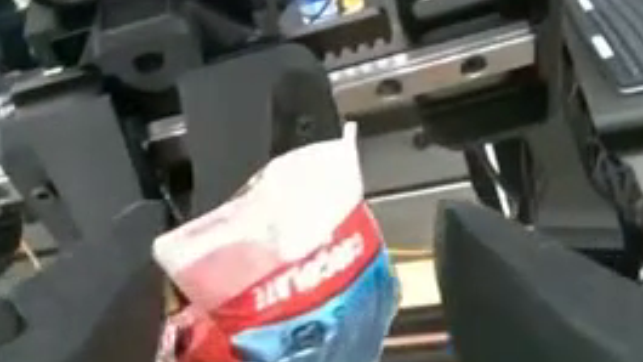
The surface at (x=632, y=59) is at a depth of 102.3 cm.
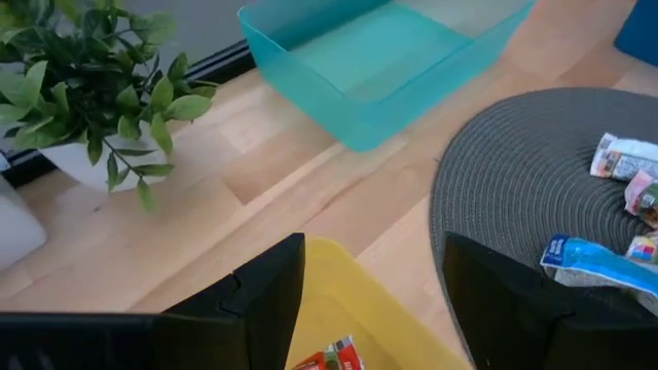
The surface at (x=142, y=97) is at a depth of 22.9 cm.
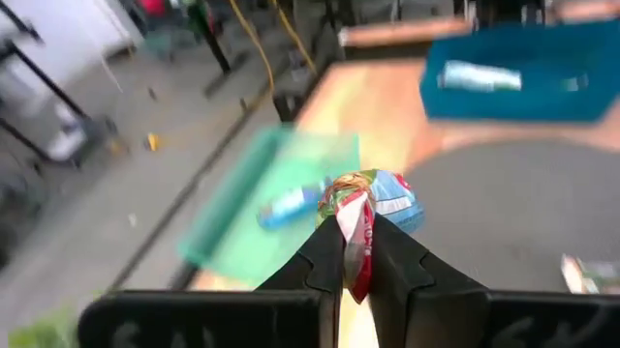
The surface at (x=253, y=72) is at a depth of 313.2 cm.
